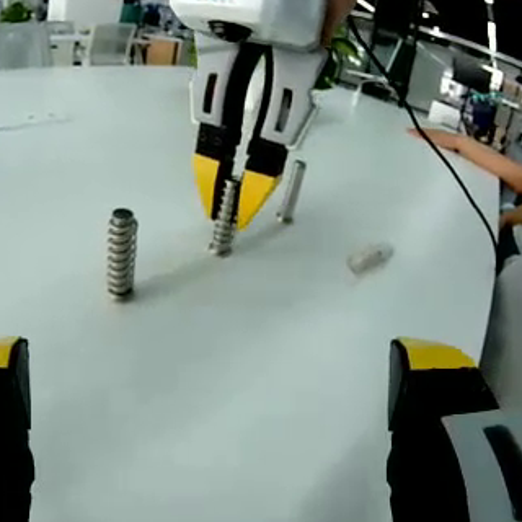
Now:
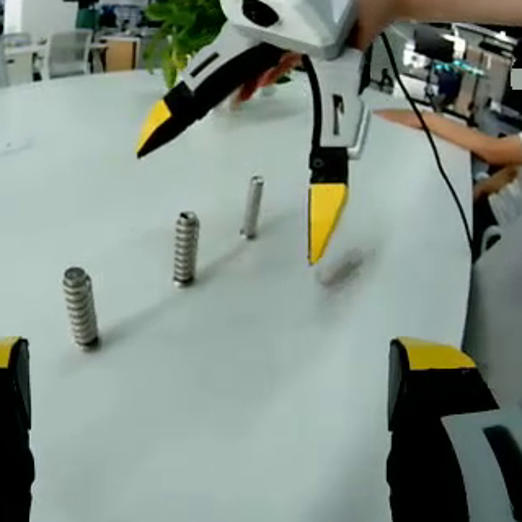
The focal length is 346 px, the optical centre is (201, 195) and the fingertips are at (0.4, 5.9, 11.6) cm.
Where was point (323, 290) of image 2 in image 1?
[351, 277]
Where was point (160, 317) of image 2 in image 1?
[192, 282]
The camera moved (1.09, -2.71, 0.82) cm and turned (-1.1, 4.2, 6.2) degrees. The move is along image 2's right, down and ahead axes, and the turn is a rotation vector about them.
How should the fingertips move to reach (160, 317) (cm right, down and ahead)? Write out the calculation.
In image 1: (192, 282)
Lens distortion: too large to triangulate
Depth ~ 21.8 cm
Right of the camera ~ -2.7 cm
Down from the camera ~ 8.1 cm
Offset = (right, down, depth) - fingertips = (-2.7, 8.1, 21.8) - (0.4, 5.9, 11.6) = (-3.1, 2.2, 10.2) cm
Between the fingers? no
